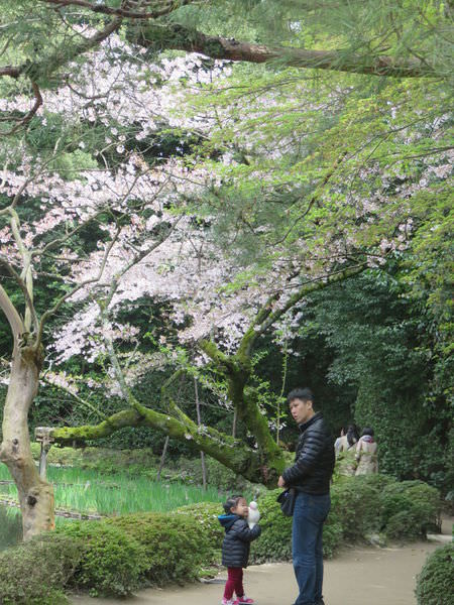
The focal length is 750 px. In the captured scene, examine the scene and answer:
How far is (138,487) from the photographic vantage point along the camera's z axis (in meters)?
12.2

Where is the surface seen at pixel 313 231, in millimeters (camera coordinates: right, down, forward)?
(876, -722, 7605)

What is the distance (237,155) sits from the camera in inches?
326

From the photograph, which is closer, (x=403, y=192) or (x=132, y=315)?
(x=403, y=192)

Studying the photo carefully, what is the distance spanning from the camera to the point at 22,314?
2173 centimetres

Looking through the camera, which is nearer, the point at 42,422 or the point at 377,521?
the point at 377,521

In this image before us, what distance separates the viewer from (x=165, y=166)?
945 cm

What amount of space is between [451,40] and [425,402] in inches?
387

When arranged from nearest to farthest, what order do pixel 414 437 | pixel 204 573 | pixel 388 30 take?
pixel 388 30
pixel 204 573
pixel 414 437

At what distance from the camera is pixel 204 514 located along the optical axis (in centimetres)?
695

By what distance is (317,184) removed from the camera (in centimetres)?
687

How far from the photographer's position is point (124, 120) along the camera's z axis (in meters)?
10.5

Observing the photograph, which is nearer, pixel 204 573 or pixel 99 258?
pixel 204 573

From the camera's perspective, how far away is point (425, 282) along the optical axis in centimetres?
907

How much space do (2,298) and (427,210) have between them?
411cm

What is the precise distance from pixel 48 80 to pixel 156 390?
14388 mm

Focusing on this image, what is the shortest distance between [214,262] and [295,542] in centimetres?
584

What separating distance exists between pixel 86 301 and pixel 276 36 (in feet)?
36.5

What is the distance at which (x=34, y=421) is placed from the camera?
62.7ft

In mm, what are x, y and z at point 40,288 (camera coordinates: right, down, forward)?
(-4972, -364, 20016)

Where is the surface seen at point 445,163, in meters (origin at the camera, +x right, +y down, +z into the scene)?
(2.25, -1.43, 7.73)

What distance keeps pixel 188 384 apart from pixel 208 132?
742 centimetres

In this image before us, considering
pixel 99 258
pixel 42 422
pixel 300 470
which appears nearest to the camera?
pixel 300 470
